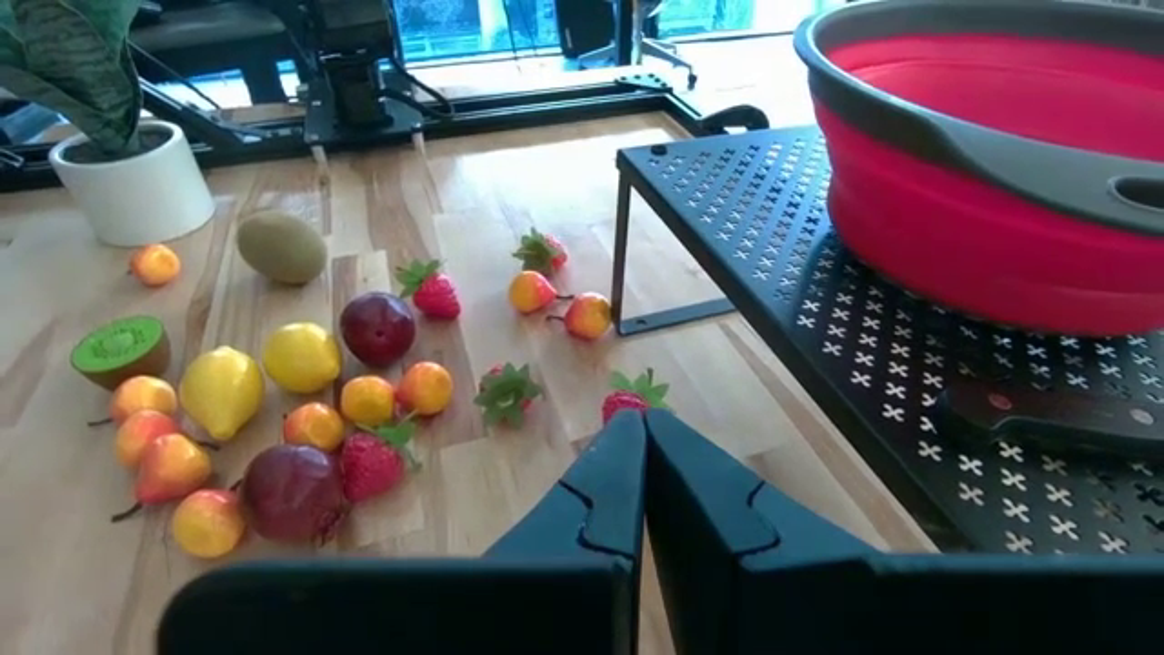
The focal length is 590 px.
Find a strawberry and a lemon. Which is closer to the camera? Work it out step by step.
Strawberry: at (430, 288), depth ~ 42.4 cm
Lemon: at (301, 352), depth ~ 35.6 cm
Comparison: 35.6 < 42.4
Answer: lemon
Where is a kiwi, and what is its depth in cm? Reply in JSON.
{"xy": [122, 352], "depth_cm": 35.7}
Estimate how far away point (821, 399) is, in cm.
20.4
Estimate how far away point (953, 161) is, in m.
0.159
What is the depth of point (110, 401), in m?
0.368
